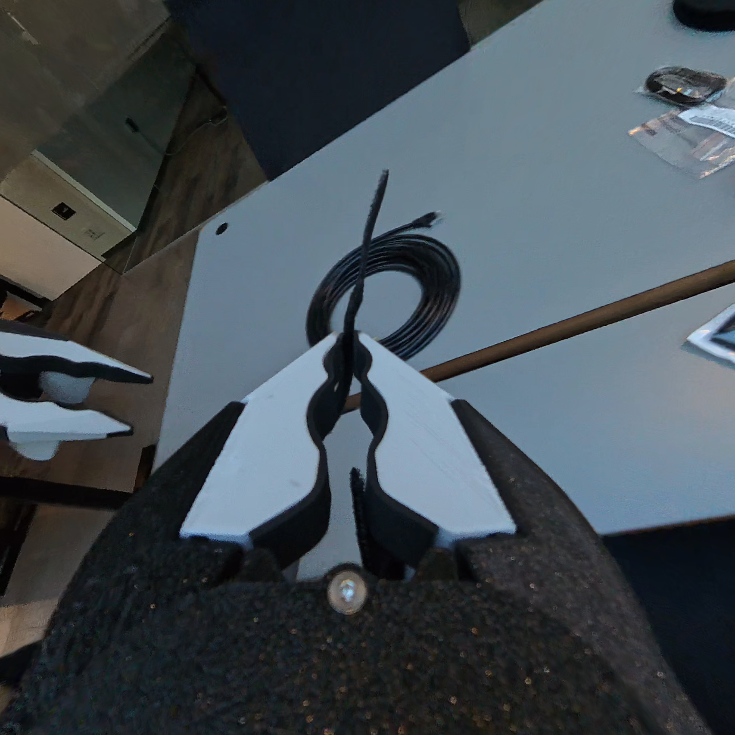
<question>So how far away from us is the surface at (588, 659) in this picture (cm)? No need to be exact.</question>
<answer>5</answer>
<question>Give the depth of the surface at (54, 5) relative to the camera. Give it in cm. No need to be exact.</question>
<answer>169</answer>
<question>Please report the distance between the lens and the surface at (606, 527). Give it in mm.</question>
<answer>270</answer>
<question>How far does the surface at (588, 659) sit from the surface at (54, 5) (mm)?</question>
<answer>2963</answer>
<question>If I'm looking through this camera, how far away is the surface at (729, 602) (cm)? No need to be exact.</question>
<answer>23</answer>
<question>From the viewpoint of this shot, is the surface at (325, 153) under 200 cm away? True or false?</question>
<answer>true</answer>
